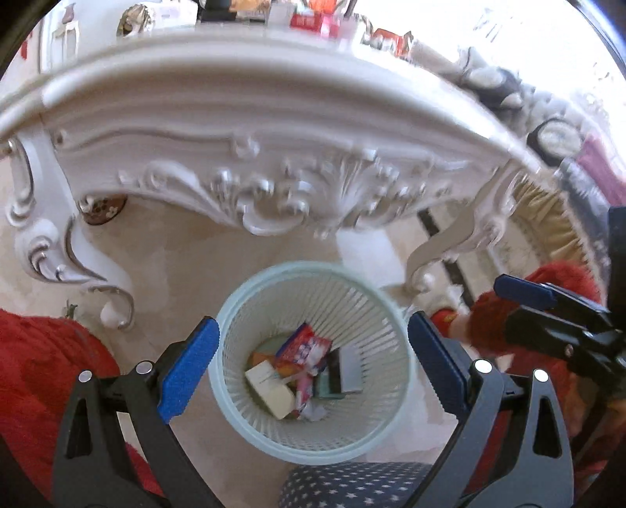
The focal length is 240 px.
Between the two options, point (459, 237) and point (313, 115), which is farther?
point (459, 237)

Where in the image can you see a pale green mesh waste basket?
(250,438)

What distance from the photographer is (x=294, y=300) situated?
353 mm

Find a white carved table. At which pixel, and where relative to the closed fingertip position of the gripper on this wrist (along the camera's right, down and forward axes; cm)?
(250, 129), offset (-4.6, -12.8, 2.9)

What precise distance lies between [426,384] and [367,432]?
35.7 centimetres

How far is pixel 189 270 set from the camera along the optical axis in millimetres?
495

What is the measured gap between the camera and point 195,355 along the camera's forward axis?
8.3 cm

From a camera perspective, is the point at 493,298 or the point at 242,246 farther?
the point at 242,246

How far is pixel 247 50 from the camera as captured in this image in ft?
0.310

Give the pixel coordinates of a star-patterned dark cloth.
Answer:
(352,485)

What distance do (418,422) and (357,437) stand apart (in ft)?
1.101

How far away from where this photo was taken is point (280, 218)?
248mm

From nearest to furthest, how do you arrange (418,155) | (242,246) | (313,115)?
(313,115) < (418,155) < (242,246)

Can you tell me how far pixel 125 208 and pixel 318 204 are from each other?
620mm

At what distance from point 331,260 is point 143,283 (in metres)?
0.470

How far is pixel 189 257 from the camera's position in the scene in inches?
20.19

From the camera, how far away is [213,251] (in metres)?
0.541

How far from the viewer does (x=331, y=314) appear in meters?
0.374

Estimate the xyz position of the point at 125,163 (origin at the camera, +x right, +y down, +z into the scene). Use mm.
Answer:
(-168, -80, 156)

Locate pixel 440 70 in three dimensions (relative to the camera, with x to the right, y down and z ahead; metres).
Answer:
(0.869, -1.245, 1.098)
